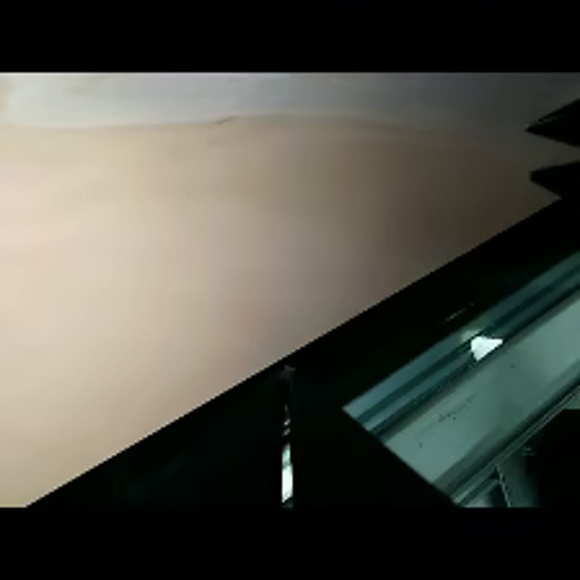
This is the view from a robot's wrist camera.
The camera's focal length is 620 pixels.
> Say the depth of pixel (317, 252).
~47.0 cm
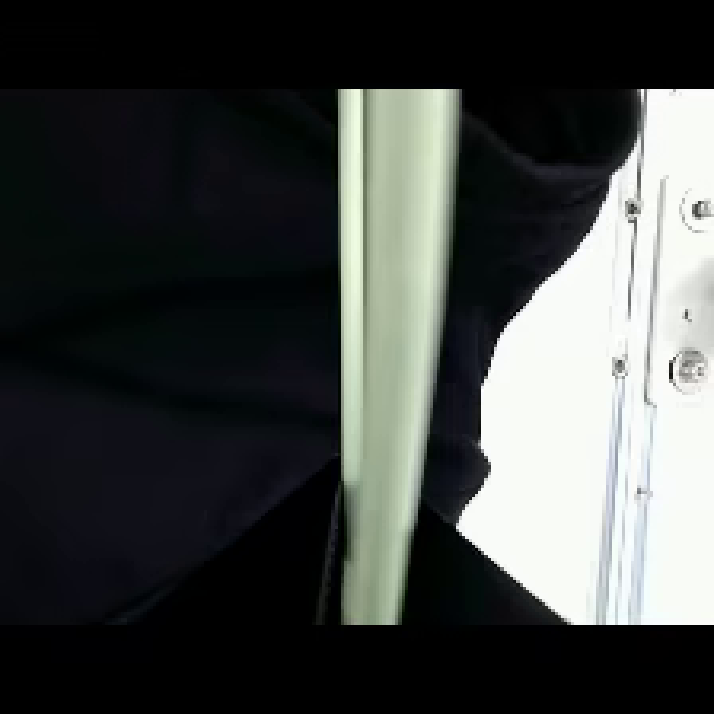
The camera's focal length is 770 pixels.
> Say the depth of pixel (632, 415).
~34.1 cm
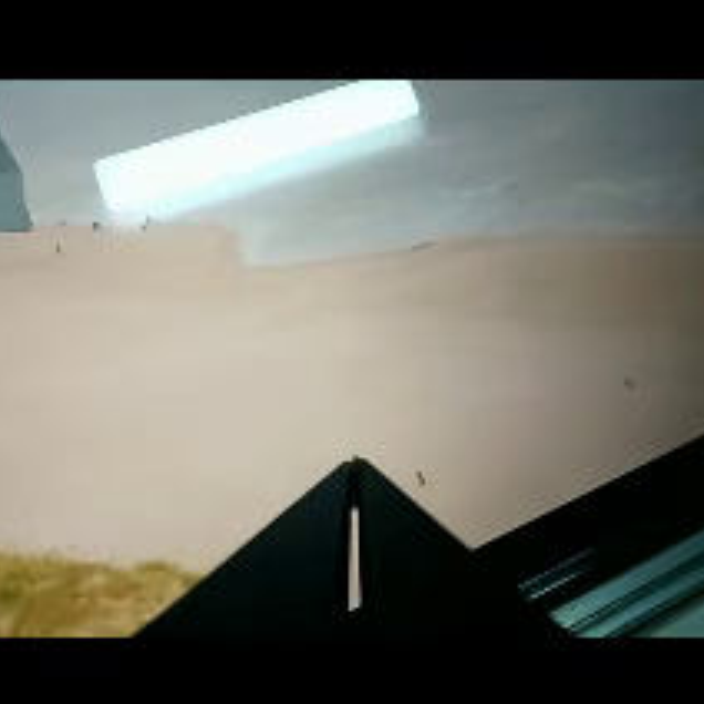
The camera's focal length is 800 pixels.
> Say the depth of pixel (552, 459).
~55.2 cm
